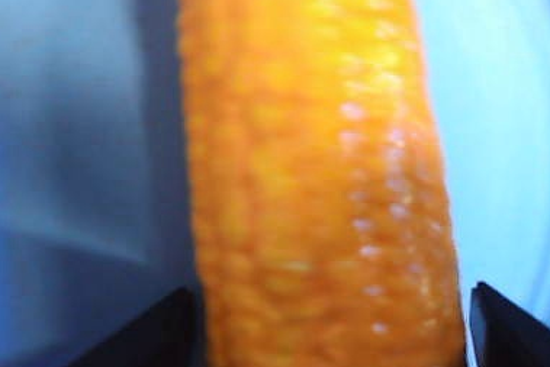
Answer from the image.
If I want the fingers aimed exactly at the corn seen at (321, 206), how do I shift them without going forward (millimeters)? left: 3, then up: 28
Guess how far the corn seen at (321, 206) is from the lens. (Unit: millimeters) 99
